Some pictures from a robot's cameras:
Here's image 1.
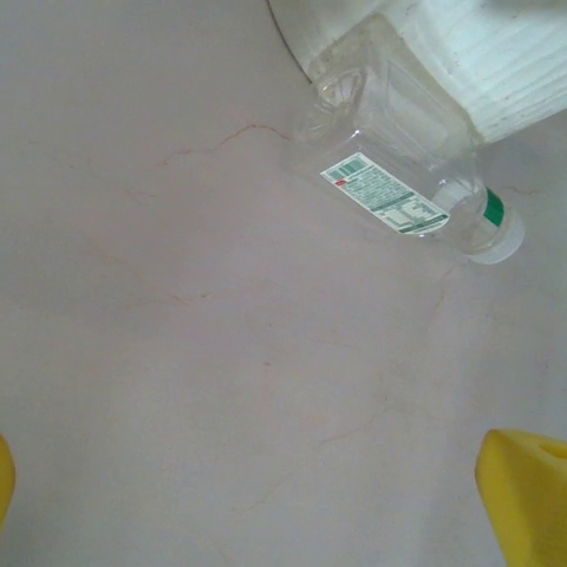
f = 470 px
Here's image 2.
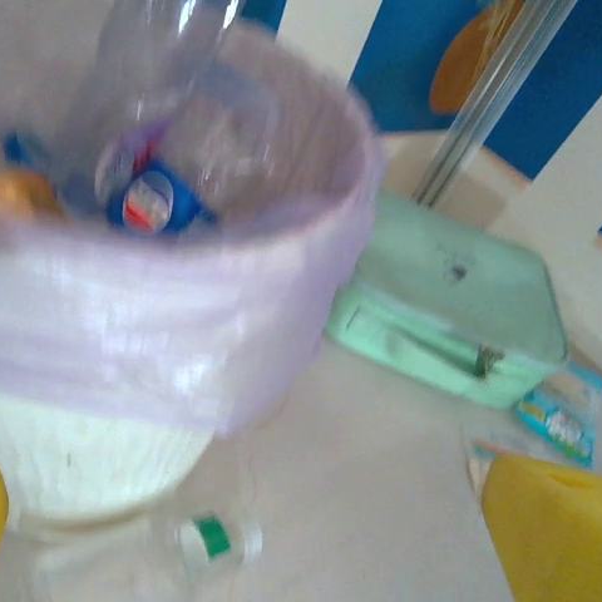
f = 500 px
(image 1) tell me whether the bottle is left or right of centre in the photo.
right

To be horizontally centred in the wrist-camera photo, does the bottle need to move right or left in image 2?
right

